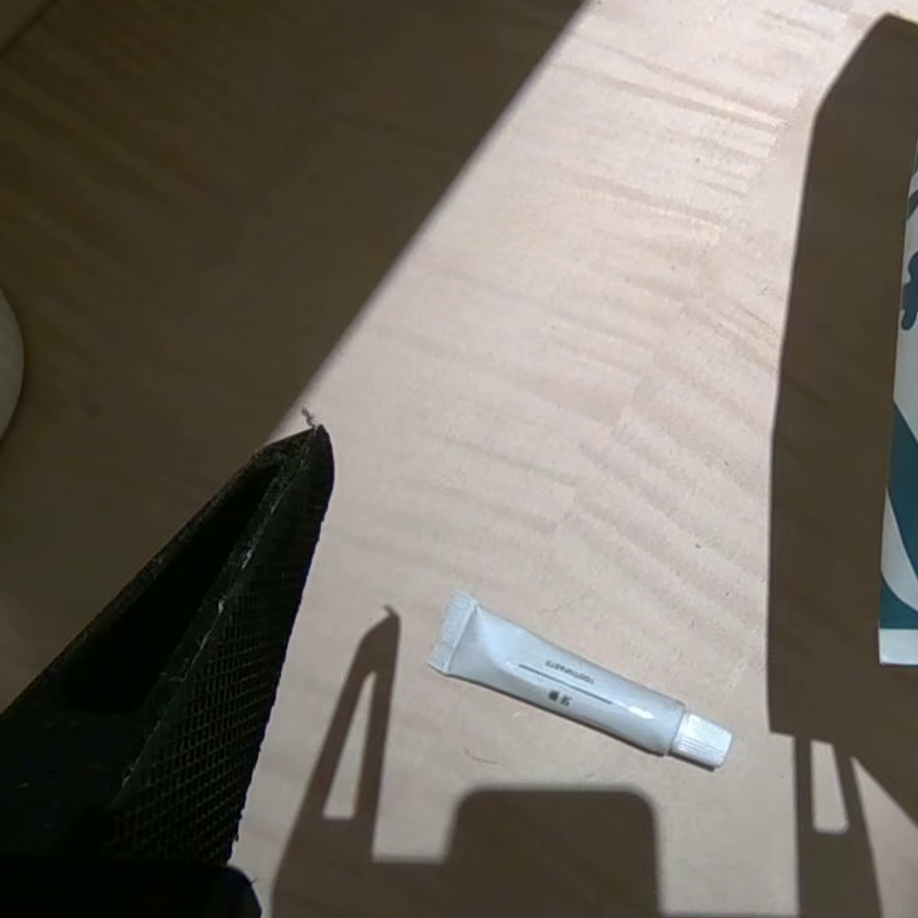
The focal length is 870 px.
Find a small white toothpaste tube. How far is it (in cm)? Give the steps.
Pixel: (580, 684)
Opposite edges: (441, 628), (718, 766)
Apparent span = √((718 − 441)² + (766 − 628)²) = 309 px
Real span ≈ 7.2 cm
Distance from the camera = focal length × real span / apparent span = 870 × 7.2 / 309 = 20.3 cm
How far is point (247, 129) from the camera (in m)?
0.26
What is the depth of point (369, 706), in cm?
20.6
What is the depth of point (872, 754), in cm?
21.0
